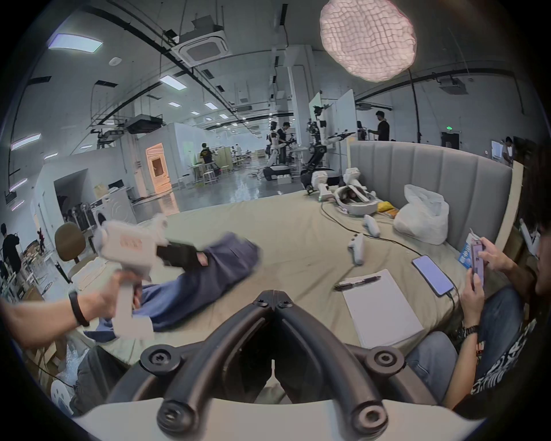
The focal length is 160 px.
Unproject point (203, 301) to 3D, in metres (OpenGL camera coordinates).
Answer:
(-0.190, -0.214, -0.370)

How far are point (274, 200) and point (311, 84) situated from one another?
609.4 cm

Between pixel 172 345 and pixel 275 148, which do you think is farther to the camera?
pixel 275 148

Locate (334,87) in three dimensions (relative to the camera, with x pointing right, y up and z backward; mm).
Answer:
(2605, 5944, -5363)

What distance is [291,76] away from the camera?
14.524 ft

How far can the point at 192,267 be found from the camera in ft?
1.009

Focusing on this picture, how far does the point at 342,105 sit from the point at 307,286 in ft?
11.088

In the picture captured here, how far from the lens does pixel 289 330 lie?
72 millimetres

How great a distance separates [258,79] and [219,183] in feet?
17.757

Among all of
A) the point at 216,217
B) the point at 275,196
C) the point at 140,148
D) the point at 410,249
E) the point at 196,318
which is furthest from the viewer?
the point at 140,148

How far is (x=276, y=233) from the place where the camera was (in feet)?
2.294

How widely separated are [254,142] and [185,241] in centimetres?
711.6

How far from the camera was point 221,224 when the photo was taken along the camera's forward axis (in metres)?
0.869

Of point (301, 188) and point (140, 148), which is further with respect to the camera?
point (140, 148)

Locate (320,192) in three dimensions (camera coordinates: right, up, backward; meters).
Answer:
(0.284, 0.175, -0.989)

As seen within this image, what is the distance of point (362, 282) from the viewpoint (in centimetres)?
38.2

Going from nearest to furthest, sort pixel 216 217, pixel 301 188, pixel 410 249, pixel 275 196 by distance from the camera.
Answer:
pixel 410 249
pixel 216 217
pixel 275 196
pixel 301 188

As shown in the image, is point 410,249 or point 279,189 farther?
point 279,189

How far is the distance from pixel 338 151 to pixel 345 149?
425 millimetres

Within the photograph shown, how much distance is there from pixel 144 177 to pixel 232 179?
4548 millimetres

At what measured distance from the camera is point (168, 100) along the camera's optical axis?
4.892m

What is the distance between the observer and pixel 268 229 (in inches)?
29.03

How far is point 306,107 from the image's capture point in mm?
4910
